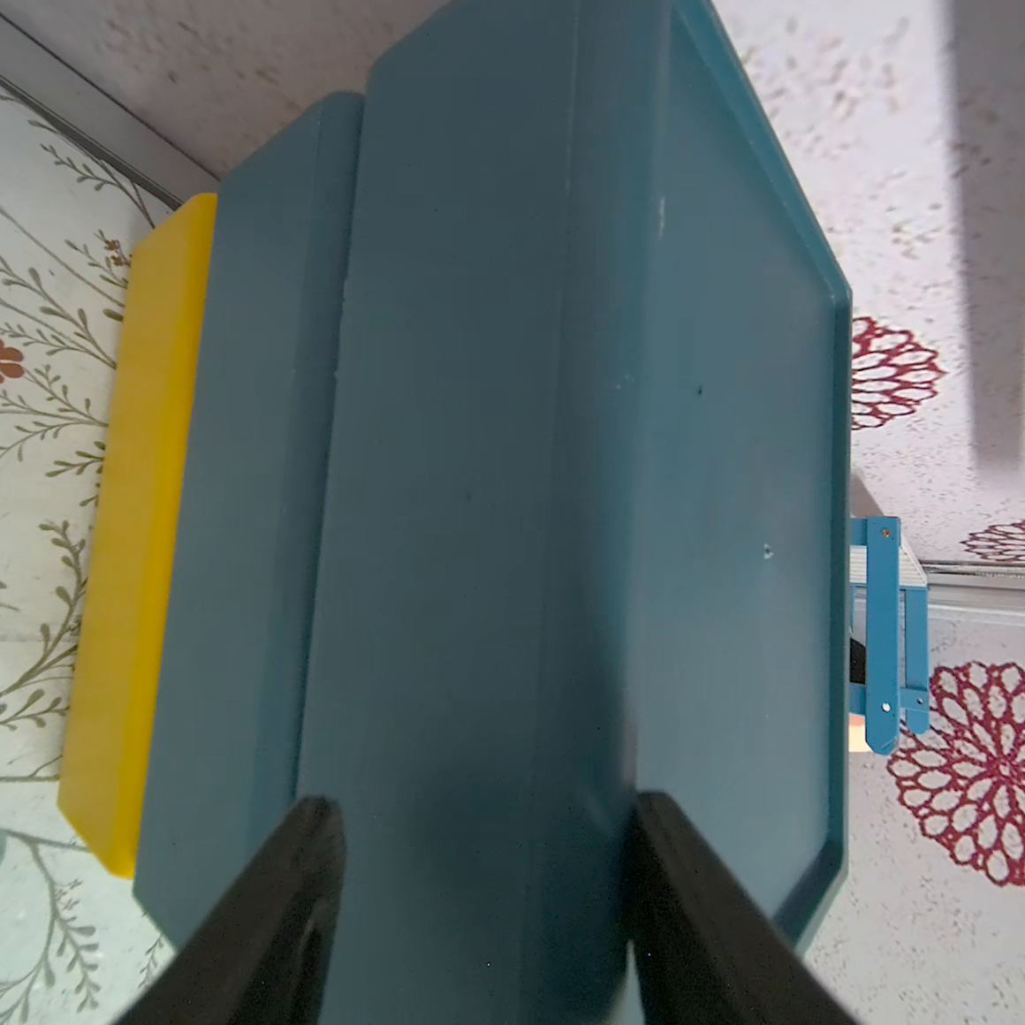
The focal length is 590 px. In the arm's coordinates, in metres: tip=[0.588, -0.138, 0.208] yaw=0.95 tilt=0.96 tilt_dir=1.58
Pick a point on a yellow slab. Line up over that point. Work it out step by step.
Yellow slab: pixel (110, 725)
Where the gripper would land: (497, 825)
Gap right in the picture ≈ -0.013 m
Gap up in the picture ≈ -0.012 m, ignoring height (the point only appears above the landing spot because of the viewpoint)
Picture right, in the arm's axes = (cos(yaw), sin(yaw)) = (cos(0.95), sin(0.95)) = (0.582, 0.813)
Picture up, in the arm's axes = (-sin(yaw), cos(yaw)) = (-0.813, 0.582)
Move = gap right × picture right + gap up × picture up = -0.013 × (0.582, 0.813) + (-0.012) × (-0.813, 0.582) = (0.002, -0.018) m
Goal = tip + move = (0.588, -0.138) + (0.002, -0.018) = (0.590, -0.156) m
Distance to move = √(0.002² + (-0.018)²) = 0.018 m
Lined up to begin with (within 0.02 m)? 0.018 < 0.02, so yes
